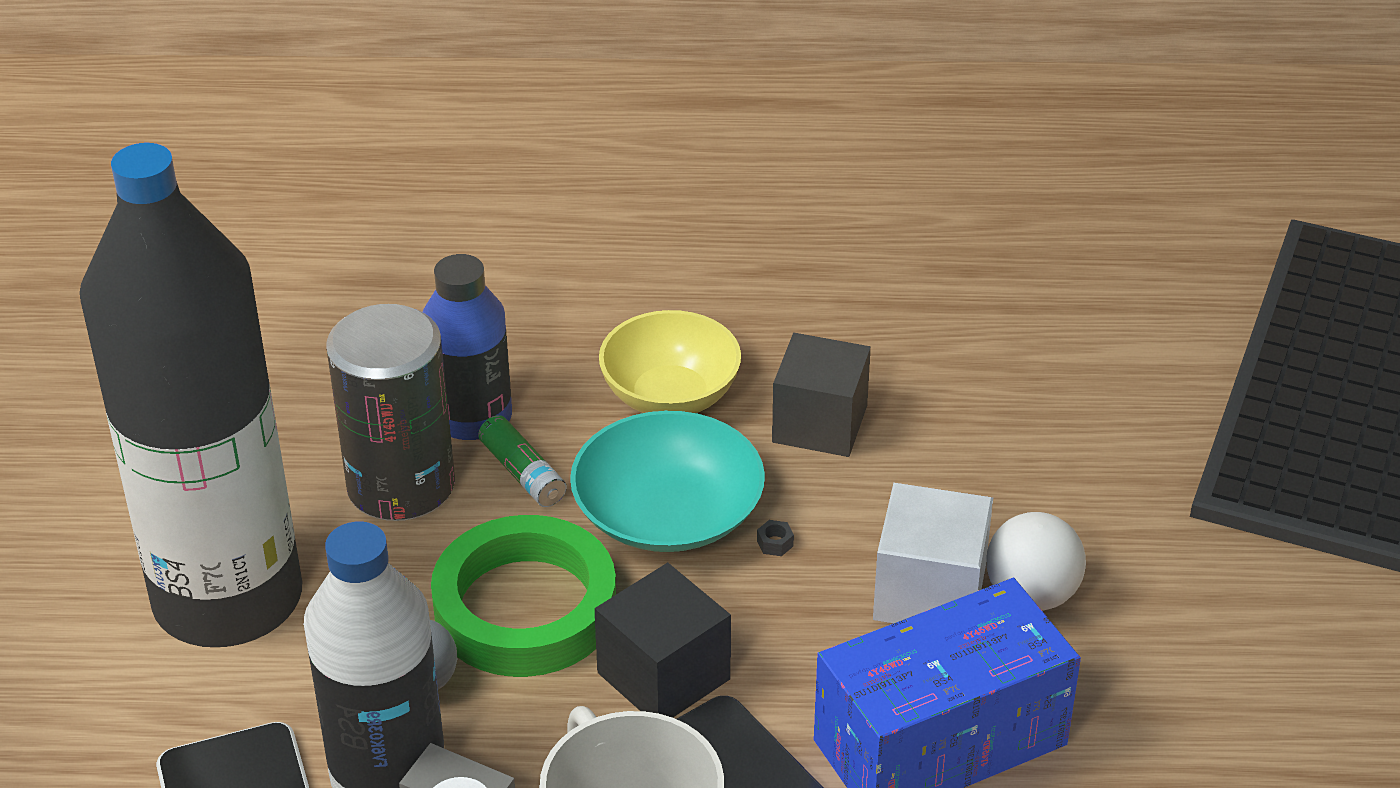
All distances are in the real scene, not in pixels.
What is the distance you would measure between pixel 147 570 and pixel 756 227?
1.687 ft

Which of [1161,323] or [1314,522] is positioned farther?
[1161,323]

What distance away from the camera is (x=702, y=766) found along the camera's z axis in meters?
1.172

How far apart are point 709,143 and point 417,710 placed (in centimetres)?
62.2

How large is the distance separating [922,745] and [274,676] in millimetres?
372

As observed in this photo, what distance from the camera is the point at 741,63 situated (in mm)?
1792

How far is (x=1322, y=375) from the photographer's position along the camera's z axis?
150.1 cm

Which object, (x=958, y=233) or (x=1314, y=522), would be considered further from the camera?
(x=958, y=233)

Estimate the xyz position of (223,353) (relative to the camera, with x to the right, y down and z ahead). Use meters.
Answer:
(-0.246, -0.021, 1.221)

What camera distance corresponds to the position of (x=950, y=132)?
1725 mm

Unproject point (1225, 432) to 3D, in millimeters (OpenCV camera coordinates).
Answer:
(325, 24, 1463)

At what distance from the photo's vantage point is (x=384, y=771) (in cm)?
123.8

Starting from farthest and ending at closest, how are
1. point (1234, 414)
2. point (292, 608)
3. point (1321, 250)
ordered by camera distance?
point (1321, 250) → point (1234, 414) → point (292, 608)

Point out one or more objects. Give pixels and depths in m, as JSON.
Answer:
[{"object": "box", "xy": [947, 694], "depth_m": 1.228}, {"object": "nut", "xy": [775, 531], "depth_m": 1.414}]

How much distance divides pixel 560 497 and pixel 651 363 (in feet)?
0.435

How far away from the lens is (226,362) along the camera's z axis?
122.6cm

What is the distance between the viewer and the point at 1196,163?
1695 millimetres

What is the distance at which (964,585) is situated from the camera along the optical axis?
132.9 centimetres
